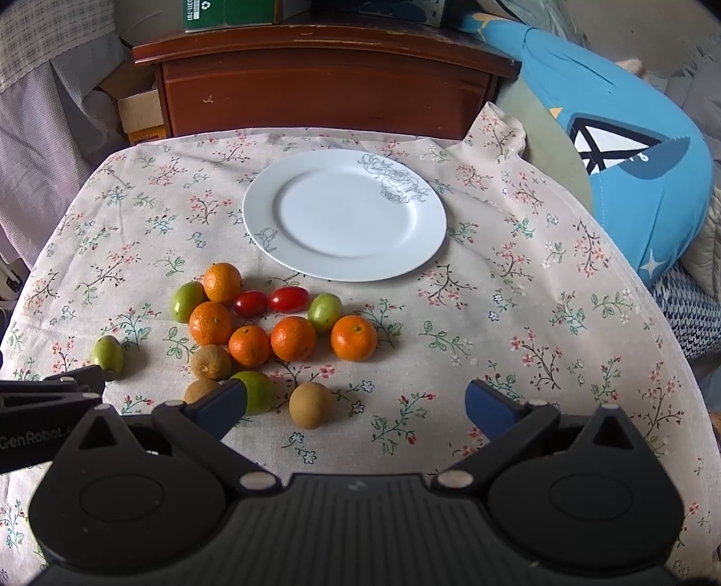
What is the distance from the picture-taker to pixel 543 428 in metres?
0.070

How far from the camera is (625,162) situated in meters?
0.200

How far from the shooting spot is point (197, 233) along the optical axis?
299 mm

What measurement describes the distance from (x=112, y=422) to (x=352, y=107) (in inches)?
17.09

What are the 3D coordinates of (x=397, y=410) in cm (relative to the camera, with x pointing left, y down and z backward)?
(-2.7, 7.4, -22.3)

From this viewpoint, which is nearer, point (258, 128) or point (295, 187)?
point (295, 187)

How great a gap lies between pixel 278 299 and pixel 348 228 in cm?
10.9

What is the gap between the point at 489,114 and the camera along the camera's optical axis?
346 millimetres

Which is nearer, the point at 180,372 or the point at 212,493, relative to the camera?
the point at 212,493

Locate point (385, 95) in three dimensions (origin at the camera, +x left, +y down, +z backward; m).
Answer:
(-0.036, -0.269, -0.373)

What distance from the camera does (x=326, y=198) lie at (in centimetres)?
34.2

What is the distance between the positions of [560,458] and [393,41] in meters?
0.414

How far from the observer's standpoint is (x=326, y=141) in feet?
1.325

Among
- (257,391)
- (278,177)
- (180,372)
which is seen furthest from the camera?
(278,177)

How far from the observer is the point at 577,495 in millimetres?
45

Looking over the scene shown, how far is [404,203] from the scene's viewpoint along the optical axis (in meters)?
0.350

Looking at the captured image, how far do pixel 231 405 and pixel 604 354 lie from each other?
1.010ft

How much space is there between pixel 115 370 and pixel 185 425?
0.613 feet

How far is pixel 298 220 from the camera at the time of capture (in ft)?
1.041

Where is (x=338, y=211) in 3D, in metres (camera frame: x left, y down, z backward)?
(0.020, -0.094, -0.332)

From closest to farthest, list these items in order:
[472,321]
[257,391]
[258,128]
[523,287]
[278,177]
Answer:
[257,391], [472,321], [523,287], [278,177], [258,128]

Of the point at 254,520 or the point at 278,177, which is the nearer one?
the point at 254,520

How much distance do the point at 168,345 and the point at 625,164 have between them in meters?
0.408
